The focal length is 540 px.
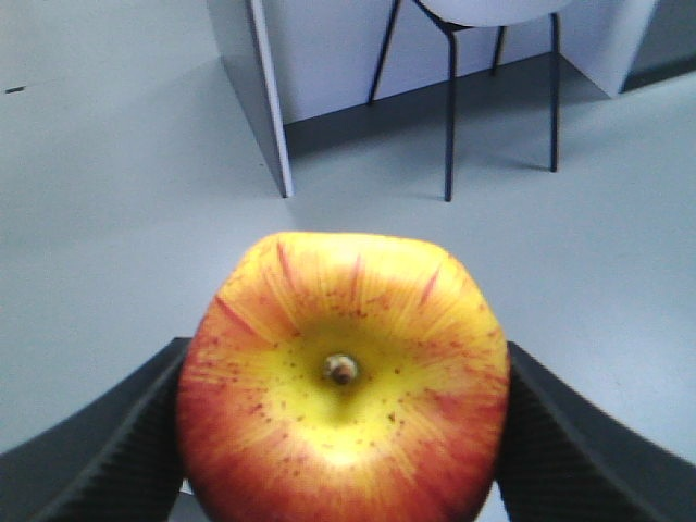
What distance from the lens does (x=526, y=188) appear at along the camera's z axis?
160.5 cm

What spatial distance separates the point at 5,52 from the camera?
2.115 metres

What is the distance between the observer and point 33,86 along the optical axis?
1977 mm

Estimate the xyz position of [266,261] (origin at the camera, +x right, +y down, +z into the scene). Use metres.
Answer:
(-0.017, 0.004, 0.113)

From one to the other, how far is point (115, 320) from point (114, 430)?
1.395 metres

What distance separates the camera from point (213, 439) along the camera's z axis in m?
0.101

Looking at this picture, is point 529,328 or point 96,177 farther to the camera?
point 96,177

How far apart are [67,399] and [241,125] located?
3.227 feet

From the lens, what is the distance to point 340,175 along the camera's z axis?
1660mm

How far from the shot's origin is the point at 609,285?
1.384 meters

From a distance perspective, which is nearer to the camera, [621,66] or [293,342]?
[293,342]

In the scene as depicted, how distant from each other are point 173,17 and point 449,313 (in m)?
2.442

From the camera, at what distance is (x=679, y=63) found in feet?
6.210

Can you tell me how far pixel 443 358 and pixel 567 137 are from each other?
1808 mm

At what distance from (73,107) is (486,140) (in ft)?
4.674

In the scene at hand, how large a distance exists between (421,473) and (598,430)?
3.2 centimetres

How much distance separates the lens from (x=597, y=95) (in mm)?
1868

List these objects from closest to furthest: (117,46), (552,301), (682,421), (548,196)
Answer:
(682,421)
(552,301)
(548,196)
(117,46)

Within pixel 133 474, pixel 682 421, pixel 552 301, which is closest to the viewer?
pixel 133 474

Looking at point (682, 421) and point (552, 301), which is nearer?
point (682, 421)

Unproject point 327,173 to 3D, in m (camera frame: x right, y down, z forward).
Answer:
(-0.057, -0.218, 1.668)

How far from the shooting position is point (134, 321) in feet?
4.458

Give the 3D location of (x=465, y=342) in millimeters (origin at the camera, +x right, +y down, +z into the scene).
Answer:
(24, 20, 108)
